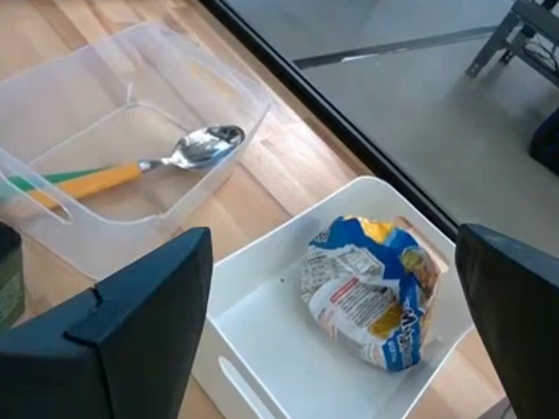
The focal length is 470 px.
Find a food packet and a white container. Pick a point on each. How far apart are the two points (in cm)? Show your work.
Food packet: pixel (368, 268), depth ≈ 30.6 cm
White container: pixel (283, 379), depth ≈ 32.2 cm
Offset across the image ≈ 9.9 cm
Depth offset = 32.2 - 30.6 = 1.6 cm
Straight-line distance = sqrt(offset across the image^2 + depth offset^2) = sqrt(9.9^2 + 1.6^2) = 10.0 cm
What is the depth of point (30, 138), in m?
0.36
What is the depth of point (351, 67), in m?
2.50
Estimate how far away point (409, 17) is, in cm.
327.0
